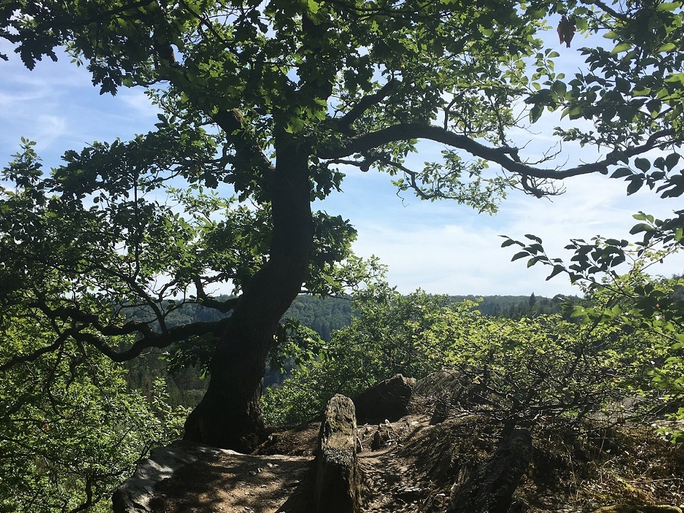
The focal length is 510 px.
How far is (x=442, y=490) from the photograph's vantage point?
5.36m

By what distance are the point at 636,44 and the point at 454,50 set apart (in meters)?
3.59

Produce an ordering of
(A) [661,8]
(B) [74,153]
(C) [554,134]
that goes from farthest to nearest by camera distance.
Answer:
(B) [74,153] → (C) [554,134] → (A) [661,8]

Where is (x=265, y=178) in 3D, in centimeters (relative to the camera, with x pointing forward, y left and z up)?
(982, 146, 149)

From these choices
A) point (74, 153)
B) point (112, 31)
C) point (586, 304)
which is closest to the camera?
point (586, 304)

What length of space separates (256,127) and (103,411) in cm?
922

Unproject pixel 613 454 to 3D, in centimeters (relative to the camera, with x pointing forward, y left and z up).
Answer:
(542, -292, -213)

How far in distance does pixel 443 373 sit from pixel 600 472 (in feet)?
13.1

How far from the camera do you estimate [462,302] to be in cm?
2039

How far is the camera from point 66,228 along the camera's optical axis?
1021 cm

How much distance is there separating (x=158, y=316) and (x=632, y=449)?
9276mm

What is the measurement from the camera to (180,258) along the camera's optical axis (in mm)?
11963

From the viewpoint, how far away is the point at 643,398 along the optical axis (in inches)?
229

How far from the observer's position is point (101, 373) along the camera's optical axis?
15130 mm

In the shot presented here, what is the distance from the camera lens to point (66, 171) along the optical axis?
10282mm

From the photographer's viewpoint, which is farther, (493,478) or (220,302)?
(220,302)

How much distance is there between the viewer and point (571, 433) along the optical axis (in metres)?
5.42

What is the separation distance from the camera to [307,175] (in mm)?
9661

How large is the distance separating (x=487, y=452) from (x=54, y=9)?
7.88 meters

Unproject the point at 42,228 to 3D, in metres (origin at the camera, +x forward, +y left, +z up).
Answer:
(10.49, 6.05, 0.57)

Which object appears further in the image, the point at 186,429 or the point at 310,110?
the point at 186,429

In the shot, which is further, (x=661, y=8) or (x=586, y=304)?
(x=586, y=304)

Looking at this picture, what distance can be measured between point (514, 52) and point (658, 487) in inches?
234
